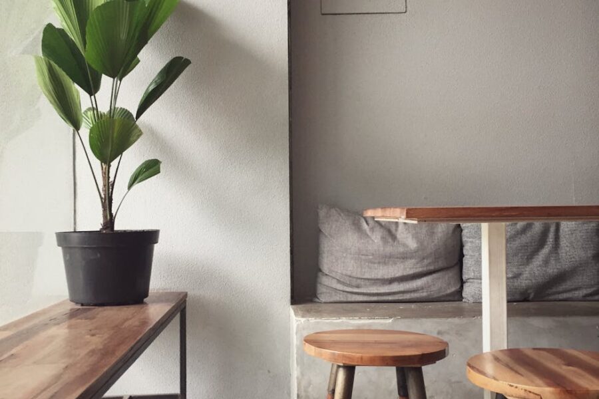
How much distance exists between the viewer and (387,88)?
294 centimetres

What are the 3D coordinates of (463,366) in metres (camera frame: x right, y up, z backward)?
(0.61, -0.62, -2.30)

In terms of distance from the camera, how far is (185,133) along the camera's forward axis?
2.55 metres

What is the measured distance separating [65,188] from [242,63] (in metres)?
0.87

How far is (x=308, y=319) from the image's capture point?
7.51 ft

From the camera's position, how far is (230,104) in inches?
101

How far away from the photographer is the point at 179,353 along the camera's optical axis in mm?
2467

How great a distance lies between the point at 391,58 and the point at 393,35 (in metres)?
0.11

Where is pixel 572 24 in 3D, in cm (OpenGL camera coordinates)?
(130, 83, -298)

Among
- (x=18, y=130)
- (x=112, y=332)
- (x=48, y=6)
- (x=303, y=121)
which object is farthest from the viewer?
(x=303, y=121)

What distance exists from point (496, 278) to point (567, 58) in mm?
1638

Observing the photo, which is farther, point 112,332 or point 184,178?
point 184,178

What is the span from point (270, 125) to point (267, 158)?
14 cm

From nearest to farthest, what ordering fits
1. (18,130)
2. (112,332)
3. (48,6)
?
(112,332)
(18,130)
(48,6)

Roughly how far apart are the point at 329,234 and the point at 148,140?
2.81ft

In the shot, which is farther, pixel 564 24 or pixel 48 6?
pixel 564 24

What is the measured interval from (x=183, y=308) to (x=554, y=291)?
1.54 m

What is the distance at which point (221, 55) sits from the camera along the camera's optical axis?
2566 millimetres

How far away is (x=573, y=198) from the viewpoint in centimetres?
297

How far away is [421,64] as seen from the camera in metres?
2.94

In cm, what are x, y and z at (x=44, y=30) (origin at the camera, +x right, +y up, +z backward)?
(-84, 56, -206)

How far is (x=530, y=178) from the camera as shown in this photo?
2951mm
